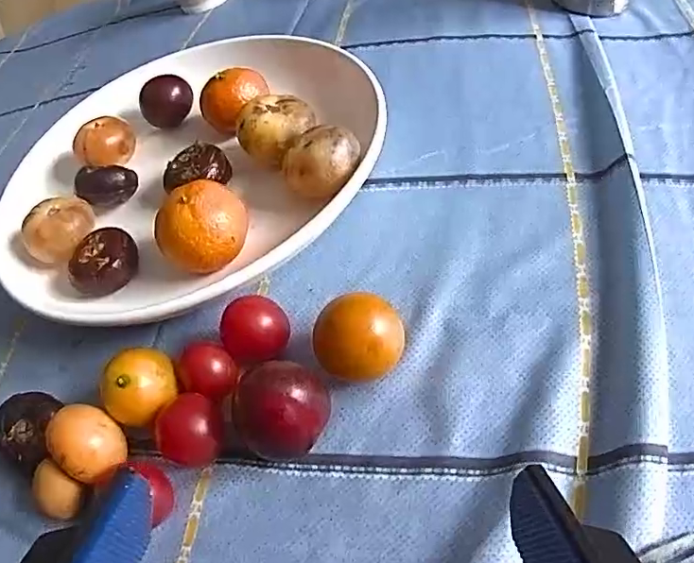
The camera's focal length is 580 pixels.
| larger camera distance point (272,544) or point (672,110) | point (672,110) |
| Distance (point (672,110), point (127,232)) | 0.341m |
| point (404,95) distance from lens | 0.377m |
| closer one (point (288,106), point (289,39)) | point (288,106) |
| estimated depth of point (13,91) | 0.555m |
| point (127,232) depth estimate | 0.305m |
